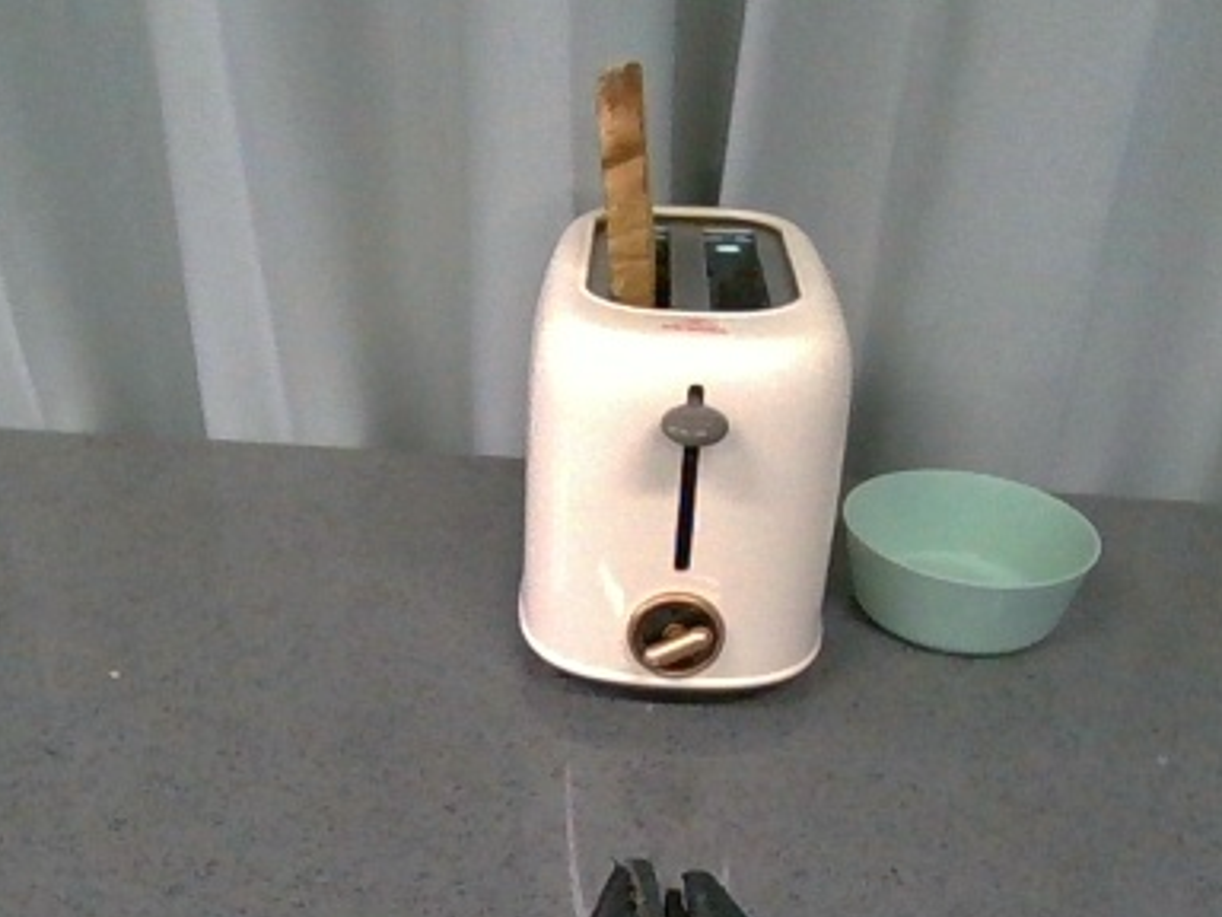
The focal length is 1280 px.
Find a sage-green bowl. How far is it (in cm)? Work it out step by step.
Pixel: (962, 587)
Opposite edges: (851, 563), (1093, 563)
Apparent span = 1093 − 851 = 242 px
Actual span ≈ 11.4 cm
Distance from the camera = focal length × actual span / apparent span = 1280 × 11.4 / 242 = 60.3 cm
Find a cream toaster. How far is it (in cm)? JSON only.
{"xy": [685, 418], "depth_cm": 45.8}
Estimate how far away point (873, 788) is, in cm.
50.9
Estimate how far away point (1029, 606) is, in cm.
56.9
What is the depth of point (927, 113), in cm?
65.3
